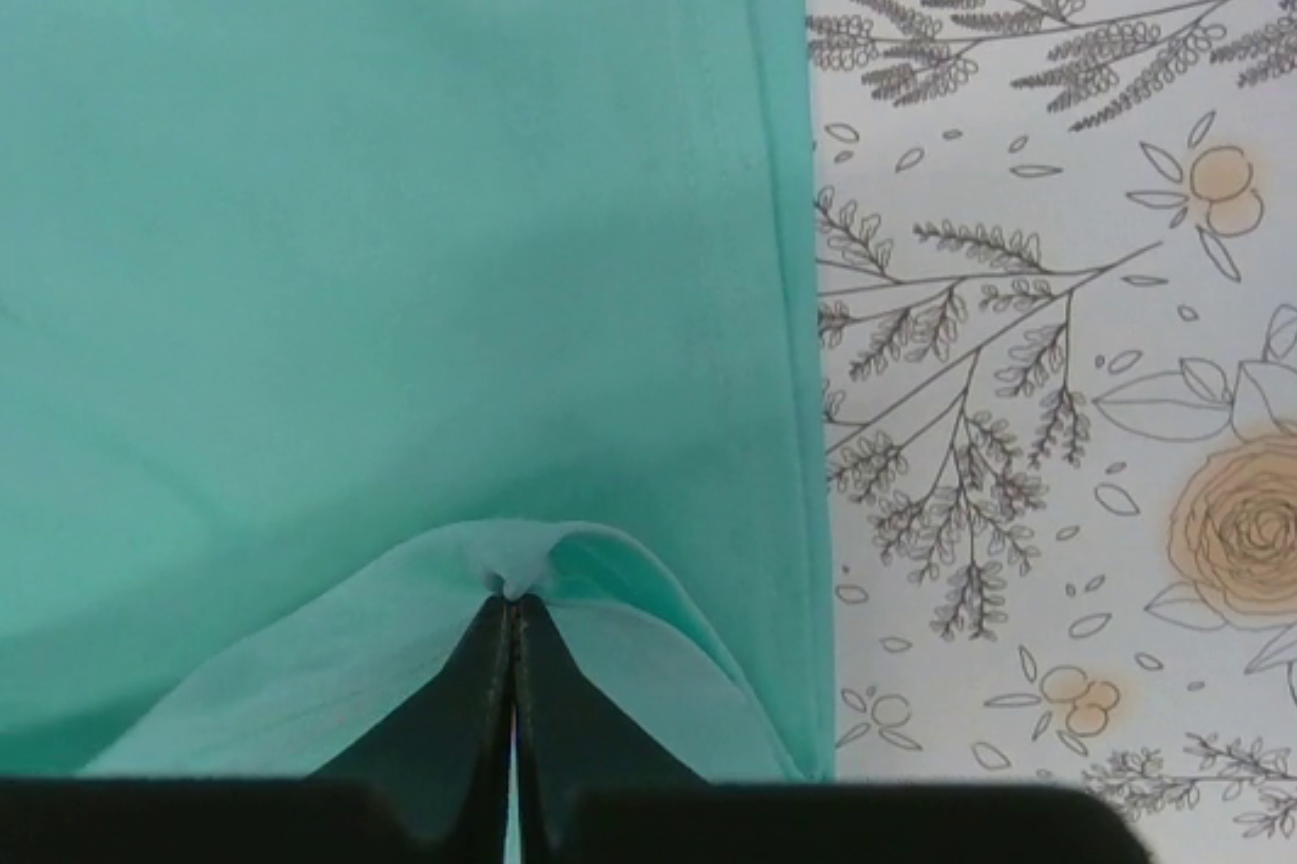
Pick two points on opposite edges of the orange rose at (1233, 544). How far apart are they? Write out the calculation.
Actual size ≈ 3.4 cm
Edge pixels: (1233, 451), (1233, 612)
Size in the image = 612 - 451 = 161 px
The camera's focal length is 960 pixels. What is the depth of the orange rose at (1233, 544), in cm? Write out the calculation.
Depth = focal length · actual size / size in the image = 960 · 3.4 / 161 = 20.3 cm
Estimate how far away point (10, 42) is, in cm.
21.2
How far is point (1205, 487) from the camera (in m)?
0.193
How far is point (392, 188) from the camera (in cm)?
20.6
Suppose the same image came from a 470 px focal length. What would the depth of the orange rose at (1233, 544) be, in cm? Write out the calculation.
Depth = focal length · actual size / size in the image = 470 · 3.4 / 161 = 9.9 cm
